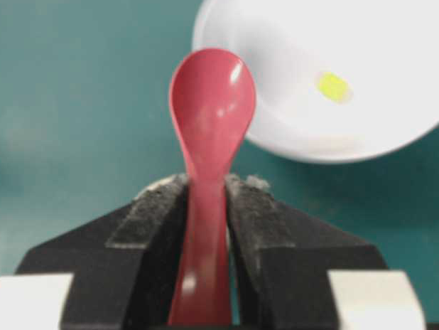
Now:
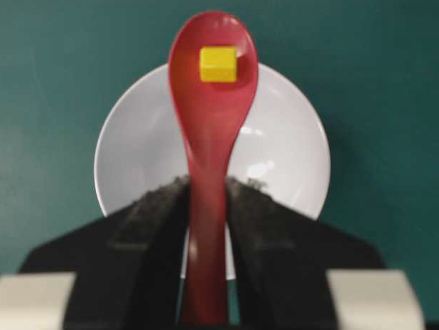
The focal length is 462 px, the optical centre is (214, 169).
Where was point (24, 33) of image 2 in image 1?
out of view
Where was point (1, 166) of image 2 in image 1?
[79, 75]
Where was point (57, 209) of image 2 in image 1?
[137, 118]
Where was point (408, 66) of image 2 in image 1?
out of view
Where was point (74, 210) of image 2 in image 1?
[156, 118]
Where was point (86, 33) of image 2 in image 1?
out of view
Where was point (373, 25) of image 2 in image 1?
out of view
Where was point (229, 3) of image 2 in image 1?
out of view
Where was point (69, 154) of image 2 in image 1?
[151, 64]
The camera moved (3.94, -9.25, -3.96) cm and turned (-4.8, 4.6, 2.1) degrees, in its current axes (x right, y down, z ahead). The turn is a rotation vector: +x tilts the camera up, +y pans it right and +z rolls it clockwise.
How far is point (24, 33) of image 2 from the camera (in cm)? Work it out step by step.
Match in image 1: out of view, so can't triangulate
Depth: about 40.1 cm
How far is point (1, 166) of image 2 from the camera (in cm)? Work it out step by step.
Match in image 1: (79, 75)
Lens distortion: small
With the camera's turn undone = (79, 75) rotated by (4.8, -4.6, -2.1) degrees = (30, 37)
Disparity in y = 37 - 166 = -129 px
Pixels from centre = 37 - 169 = -132 px
Depth = (focal length * move down - pixels from centre * move ahead) / disparity = (462 * (-9.25) - (-132) * (-3.96)) / (-129) = (-4273.5 - 522.72) / (-129) = -4796.22 / (-129) = 37.2 cm
